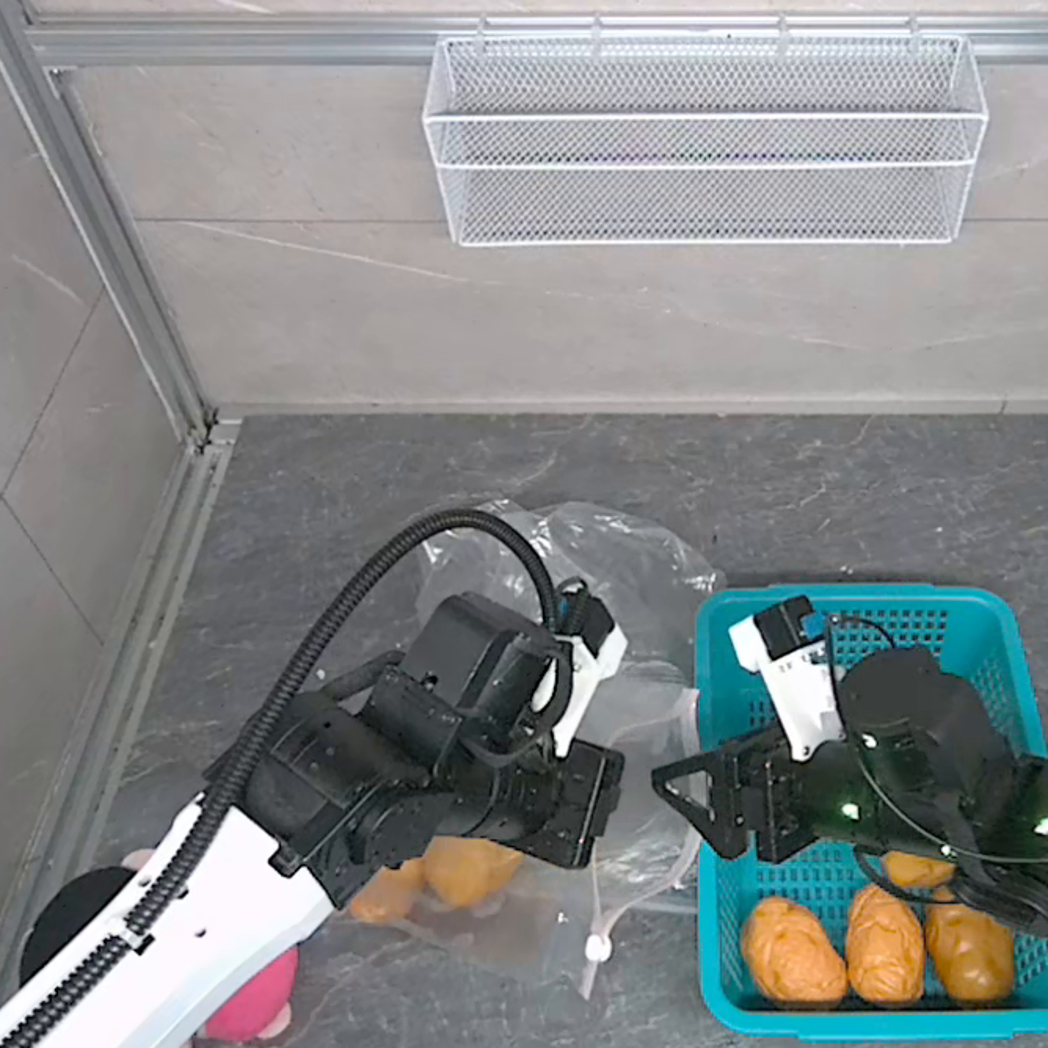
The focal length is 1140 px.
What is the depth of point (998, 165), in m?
1.053
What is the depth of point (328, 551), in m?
1.113
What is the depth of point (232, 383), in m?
1.231
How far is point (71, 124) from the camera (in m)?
0.982
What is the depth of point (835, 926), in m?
0.826
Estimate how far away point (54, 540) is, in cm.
100.9
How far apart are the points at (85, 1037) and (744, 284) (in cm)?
88.0
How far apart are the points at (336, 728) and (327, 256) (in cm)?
72.9
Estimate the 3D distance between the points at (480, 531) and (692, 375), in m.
0.671
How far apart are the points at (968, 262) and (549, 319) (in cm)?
42.7
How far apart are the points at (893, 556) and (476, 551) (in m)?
0.401
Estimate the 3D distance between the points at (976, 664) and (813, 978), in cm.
29.3
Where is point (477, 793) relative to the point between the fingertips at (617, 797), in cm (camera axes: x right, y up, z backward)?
-6.1, 4.1, 15.5
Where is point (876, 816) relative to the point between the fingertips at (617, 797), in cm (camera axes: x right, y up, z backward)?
15.0, 1.2, 9.1
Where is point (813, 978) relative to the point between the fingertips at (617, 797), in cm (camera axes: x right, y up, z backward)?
13.4, -14.9, -8.3
